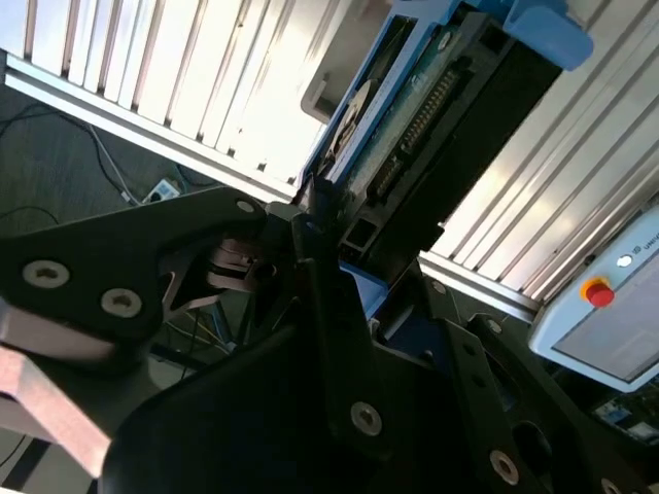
Has the disk @ [434, 99] got more than 30 cm of space between it and the camera? Return a boolean.
=> False
what's the real distance the point at [437, 173] to the disk @ [434, 99]
Measure in cm. Number only.
=> 2.0
Taking 100 cm as the threshold, is the point at [237, 134] beyond it from the camera? Return a boolean.
=> False
How far back from the lens is the point at [437, 173] (cm)? Number only.
=> 11.6
So how far away from us is the point at [513, 301] in this picture (cm)? Number only.
=> 58.9
Along the viewing direction, how far away is the point at [603, 313] (cm)? Number only.
=> 54.3
